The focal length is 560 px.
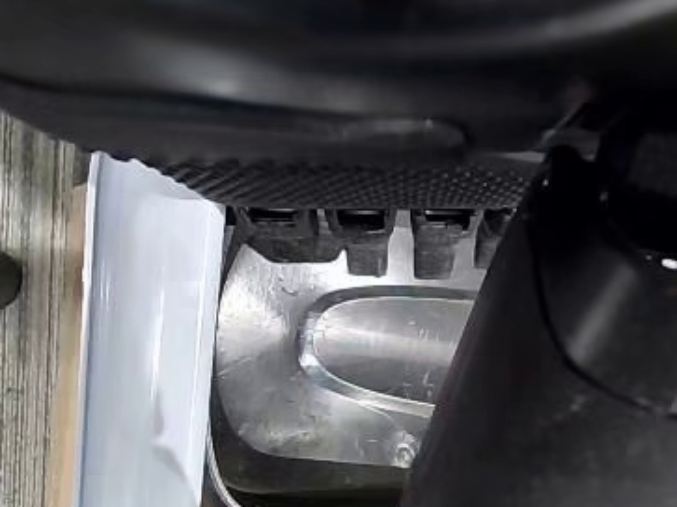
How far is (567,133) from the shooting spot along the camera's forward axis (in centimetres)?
6.0

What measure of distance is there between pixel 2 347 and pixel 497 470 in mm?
614

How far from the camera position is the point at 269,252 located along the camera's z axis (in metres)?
0.131

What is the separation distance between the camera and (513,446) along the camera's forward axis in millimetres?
63

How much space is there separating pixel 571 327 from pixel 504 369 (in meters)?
0.011

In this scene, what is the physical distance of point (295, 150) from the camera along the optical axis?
6.4 cm

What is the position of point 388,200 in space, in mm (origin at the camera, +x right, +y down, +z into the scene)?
(8, -8, 89)

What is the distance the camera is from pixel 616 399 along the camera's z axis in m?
0.055

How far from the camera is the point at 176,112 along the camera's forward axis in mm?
59

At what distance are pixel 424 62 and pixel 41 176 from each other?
1.969 ft

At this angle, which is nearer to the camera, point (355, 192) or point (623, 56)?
point (623, 56)

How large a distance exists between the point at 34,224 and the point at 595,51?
61.2 cm

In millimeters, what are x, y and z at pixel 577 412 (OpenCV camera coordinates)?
(26, 17, 58)

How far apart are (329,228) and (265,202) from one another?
0.024 m

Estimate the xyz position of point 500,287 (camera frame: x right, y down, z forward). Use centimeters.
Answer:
(2.0, 0.4, 6.6)

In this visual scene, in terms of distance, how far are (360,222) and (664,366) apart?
68mm

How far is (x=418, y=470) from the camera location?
79mm

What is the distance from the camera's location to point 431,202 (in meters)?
0.088

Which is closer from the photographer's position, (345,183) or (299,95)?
(299,95)

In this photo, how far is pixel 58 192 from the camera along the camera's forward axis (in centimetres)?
58.5
